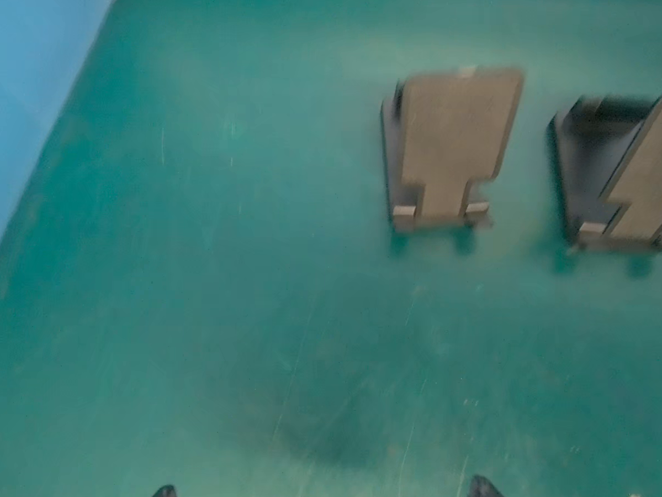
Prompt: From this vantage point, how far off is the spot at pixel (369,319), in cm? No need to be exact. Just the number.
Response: 27

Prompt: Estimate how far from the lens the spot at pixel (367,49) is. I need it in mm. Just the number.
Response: 368

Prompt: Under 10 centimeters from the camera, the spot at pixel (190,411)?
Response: No.

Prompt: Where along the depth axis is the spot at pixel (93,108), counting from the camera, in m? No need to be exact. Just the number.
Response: 0.35

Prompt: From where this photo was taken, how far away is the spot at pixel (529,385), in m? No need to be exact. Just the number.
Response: 0.25

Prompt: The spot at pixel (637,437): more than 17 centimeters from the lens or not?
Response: Yes.

